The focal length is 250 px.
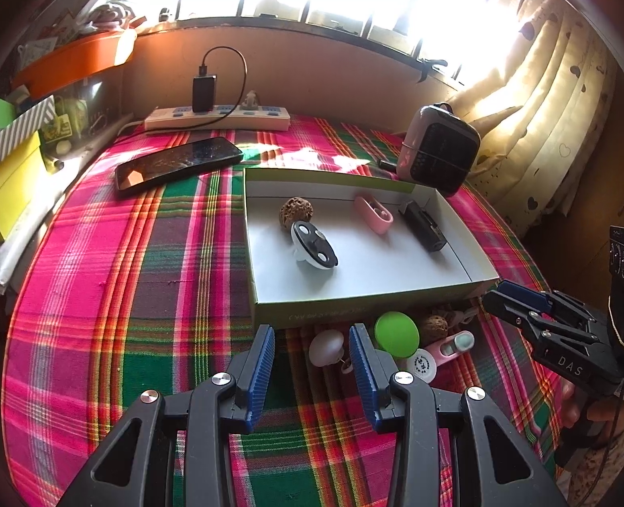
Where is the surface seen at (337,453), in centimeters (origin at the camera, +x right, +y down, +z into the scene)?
(1.5, 11.8, 11.0)

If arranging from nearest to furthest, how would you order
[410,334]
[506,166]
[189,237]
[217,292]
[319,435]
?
[319,435], [410,334], [217,292], [189,237], [506,166]

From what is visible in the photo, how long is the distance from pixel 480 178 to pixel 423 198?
0.569 metres

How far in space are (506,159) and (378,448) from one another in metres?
0.853

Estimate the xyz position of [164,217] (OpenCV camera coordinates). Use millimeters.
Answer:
(-138, -36, 202)

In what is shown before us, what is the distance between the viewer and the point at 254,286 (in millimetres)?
133

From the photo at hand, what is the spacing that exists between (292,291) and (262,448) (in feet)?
0.365

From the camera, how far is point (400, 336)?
0.141 metres

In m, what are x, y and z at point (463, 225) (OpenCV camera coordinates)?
(0.177, -0.035, 0.249)

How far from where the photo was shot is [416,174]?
0.329 metres

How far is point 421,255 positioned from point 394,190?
3.40 inches

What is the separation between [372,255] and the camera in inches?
8.89

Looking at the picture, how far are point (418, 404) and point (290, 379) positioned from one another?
96mm

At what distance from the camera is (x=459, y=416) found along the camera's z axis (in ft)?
0.190

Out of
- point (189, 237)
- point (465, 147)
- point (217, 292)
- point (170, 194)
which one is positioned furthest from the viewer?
point (465, 147)

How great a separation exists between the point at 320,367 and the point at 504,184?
32.17 inches

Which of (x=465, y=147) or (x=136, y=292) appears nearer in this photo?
(x=136, y=292)

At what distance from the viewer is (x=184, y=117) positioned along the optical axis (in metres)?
0.322

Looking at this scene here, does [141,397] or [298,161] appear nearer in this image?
[141,397]

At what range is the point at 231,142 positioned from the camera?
1.085ft

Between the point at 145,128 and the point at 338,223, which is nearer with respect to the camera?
the point at 338,223

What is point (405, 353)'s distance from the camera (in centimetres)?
13.4

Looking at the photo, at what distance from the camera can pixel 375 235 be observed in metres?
0.247
